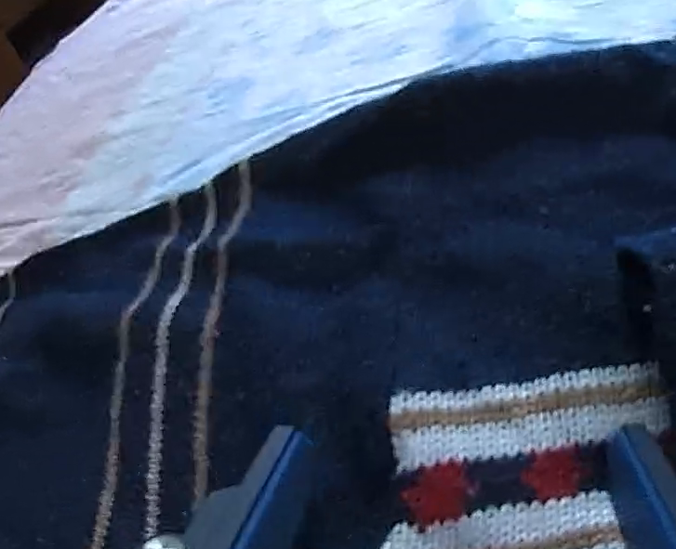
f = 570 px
Okay, the navy knitted sweater at (514, 251) versus the surface at (661, 314): which one's closer to the camera?
A: the surface at (661, 314) B: the navy knitted sweater at (514, 251)
A
Which of the surface at (268, 319) and the surface at (82, 69) is the camera farther from?
A: the surface at (268, 319) B: the surface at (82, 69)
B
Distance of the navy knitted sweater at (514, 251) relative to the surface at (214, 152)?
A: 16.7 centimeters B: 3.6 centimeters C: 7.7 centimeters D: 36.0 centimeters
A
Checking: how far is the surface at (509, 243) from my camera right now?
A: 21.7 centimeters B: 31.6 centimeters C: 14.8 centimeters
C
